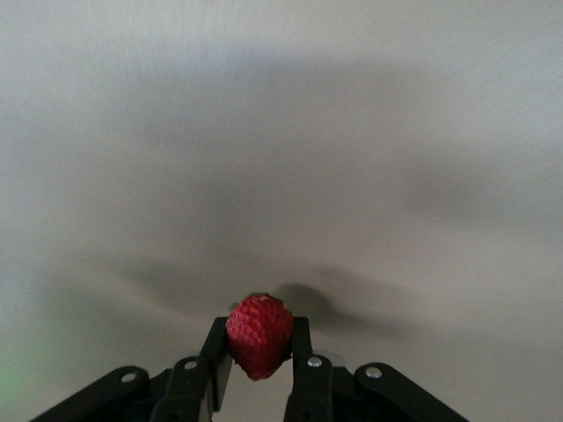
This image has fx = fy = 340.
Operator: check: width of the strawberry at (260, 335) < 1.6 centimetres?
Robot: Nope
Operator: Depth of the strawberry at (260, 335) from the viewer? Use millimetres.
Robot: 138 millimetres
